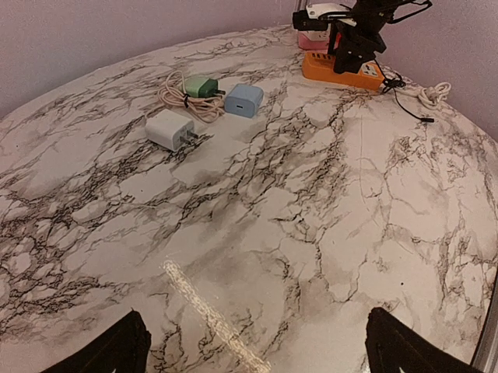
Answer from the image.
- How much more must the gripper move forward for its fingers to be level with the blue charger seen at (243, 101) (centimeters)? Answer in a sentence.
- Along the gripper's pointing direction, the blue charger seen at (243, 101) lies ahead of the fingertips by 28.2 centimeters.
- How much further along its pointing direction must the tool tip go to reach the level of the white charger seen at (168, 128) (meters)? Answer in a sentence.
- Moving straight along its axis, the tool tip reaches the level of the white charger seen at (168, 128) after 0.214 meters.
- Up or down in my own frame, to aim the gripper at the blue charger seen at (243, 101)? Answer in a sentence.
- In the end effector's frame, pointing straight at the blue charger seen at (243, 101) requires the gripper to move up.
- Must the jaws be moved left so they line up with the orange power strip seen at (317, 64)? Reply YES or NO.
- NO.
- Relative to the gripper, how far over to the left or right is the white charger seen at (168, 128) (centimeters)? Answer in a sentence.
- The lateral offset of the white charger seen at (168, 128) from the gripper fingertips is 9.5 centimeters left.
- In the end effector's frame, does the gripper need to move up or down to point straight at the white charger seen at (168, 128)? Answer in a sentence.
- For pointing at the white charger seen at (168, 128), the required vertical shift in the end effector's frame is up.
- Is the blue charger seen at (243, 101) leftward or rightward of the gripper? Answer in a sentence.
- In this image, the blue charger seen at (243, 101) sits on the gripper's left.
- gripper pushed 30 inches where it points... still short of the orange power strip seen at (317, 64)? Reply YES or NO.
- NO.
